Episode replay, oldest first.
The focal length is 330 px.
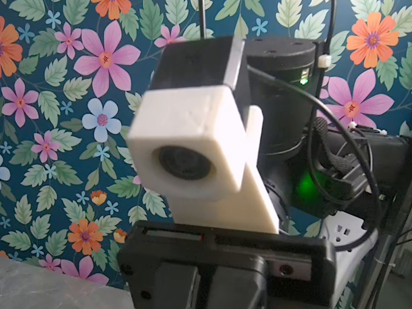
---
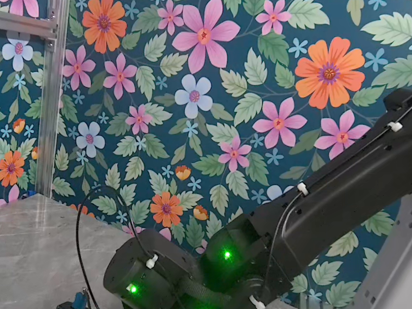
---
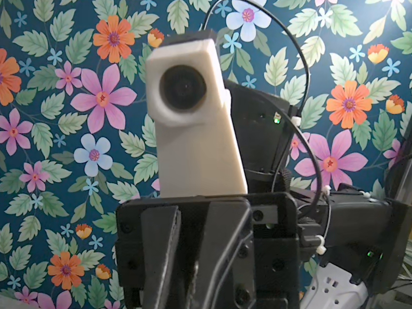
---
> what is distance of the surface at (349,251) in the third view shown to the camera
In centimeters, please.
Approximately 46.2 cm.
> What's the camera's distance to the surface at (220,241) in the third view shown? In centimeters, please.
That's 14.3 cm.
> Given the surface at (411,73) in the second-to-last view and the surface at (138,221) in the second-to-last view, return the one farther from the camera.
The surface at (138,221) in the second-to-last view is further away.
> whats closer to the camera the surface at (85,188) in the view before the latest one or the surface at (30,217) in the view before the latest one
The surface at (30,217) in the view before the latest one is in front.
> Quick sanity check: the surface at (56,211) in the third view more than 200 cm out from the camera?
no
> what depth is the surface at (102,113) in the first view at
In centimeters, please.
71.6 cm or so.
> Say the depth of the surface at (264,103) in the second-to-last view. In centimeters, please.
About 72.4 cm.
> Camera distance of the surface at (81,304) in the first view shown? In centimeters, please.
Depth: 62.7 cm.
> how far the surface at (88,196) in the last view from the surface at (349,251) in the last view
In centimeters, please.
It comes to 53.6 cm.
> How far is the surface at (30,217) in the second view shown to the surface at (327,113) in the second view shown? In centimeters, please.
The distance is about 68.3 cm.
